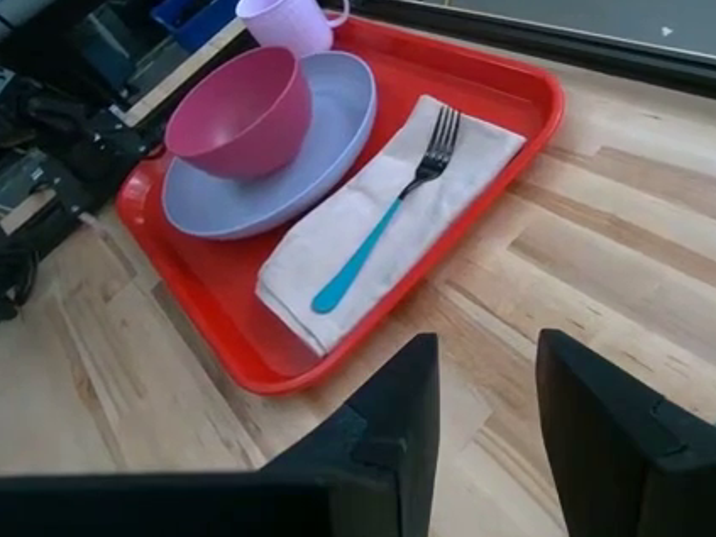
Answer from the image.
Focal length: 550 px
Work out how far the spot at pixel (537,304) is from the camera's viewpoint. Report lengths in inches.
Approximately 14.1 in.
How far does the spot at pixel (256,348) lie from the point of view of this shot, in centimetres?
Approximately 45.9 cm.
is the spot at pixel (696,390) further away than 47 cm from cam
No.
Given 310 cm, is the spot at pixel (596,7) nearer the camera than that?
Yes.
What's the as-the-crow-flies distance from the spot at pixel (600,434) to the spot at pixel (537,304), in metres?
Approximately 0.303 m.
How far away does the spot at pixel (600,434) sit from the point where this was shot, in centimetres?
Approximately 6.8 cm.
